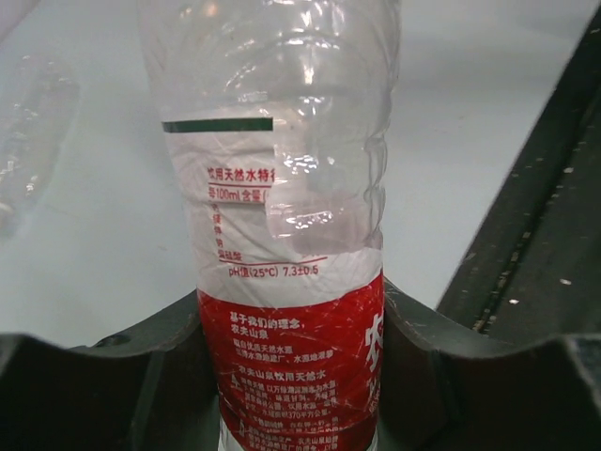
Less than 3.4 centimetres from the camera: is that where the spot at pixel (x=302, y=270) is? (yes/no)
no
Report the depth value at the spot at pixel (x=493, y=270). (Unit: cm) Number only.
27.4
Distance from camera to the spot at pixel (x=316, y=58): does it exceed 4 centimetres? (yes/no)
yes
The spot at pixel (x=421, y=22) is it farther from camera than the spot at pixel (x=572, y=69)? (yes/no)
yes
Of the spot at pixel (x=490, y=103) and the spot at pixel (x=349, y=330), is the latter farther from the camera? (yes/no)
no
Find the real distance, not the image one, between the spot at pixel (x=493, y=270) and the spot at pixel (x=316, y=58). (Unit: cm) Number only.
25.8
